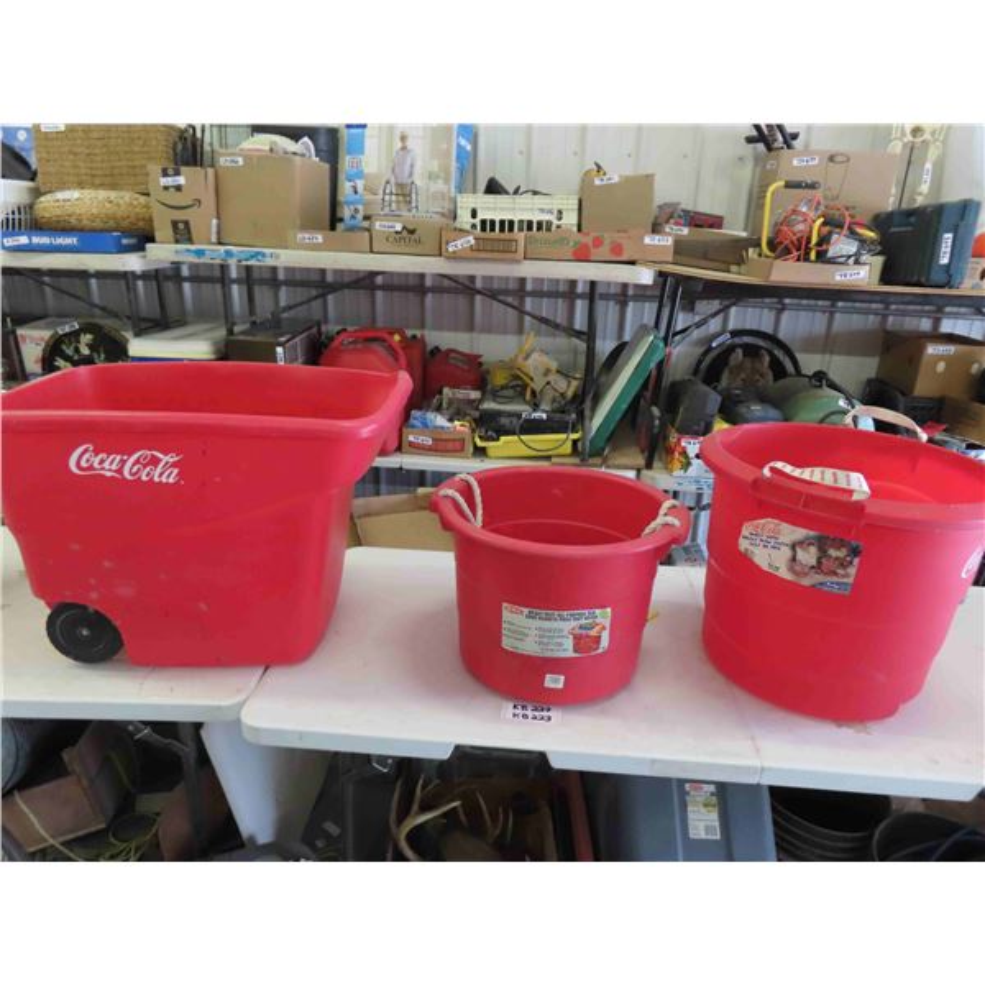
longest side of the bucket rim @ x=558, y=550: 0.44 meters
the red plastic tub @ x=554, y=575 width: 0.41 meters
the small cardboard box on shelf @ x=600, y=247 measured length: 0.44 meters
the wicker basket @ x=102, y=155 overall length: 0.47 meters
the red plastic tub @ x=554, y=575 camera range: 1.48 meters
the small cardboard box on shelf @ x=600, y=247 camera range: 2.70 meters
